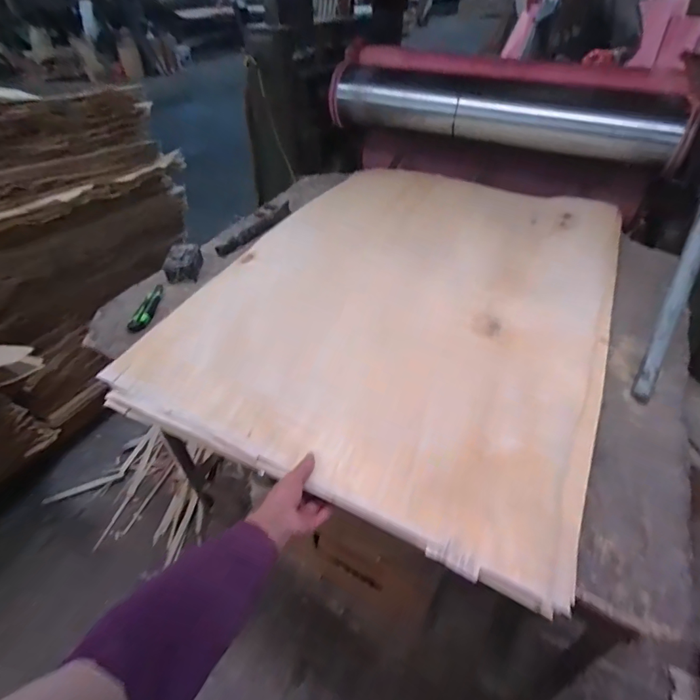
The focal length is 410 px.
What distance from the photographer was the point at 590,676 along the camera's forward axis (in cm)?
111.1

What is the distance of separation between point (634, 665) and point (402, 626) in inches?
25.62

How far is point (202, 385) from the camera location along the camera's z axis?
76.5cm

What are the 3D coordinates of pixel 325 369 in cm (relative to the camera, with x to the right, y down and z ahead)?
(-4.6, 3.7, 77.6)

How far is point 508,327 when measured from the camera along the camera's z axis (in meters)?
0.839

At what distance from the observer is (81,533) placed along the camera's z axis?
143.6 centimetres

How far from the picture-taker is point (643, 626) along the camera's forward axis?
51.4 cm

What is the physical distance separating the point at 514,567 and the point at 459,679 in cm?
72.7

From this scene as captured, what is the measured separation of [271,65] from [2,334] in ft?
3.884

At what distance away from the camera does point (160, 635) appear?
34.5 cm

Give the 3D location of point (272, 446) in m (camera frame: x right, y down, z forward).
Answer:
(-0.128, 0.158, 0.683)

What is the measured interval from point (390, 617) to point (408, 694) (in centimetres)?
21.8

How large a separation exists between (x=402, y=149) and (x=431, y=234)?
27.11 inches

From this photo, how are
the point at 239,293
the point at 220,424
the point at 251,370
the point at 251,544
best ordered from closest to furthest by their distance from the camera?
the point at 251,544, the point at 220,424, the point at 251,370, the point at 239,293

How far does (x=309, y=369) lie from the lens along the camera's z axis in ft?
2.559

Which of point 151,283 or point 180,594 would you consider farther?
point 151,283

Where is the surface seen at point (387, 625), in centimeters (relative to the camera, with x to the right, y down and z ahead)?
(9.0, 67.3, 101.1)

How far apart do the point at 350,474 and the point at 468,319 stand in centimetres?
41.6

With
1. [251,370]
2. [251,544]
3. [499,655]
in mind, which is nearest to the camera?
[251,544]

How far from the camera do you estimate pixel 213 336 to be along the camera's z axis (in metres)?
0.847

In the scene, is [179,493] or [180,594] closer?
[180,594]

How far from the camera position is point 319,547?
979 millimetres
